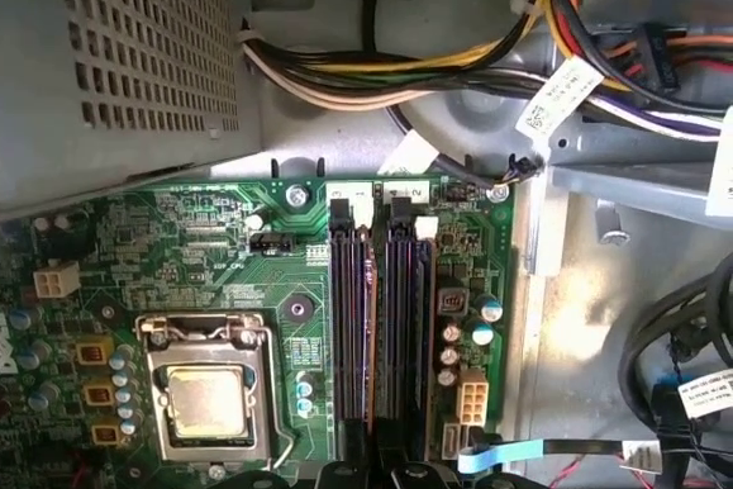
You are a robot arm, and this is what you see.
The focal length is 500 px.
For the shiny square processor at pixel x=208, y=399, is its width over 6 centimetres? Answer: no
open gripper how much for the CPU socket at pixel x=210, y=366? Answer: about 4.9 centimetres
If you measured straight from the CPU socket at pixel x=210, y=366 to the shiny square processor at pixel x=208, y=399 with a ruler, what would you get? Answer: about 1.5 centimetres
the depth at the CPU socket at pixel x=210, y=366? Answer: about 19.8 centimetres
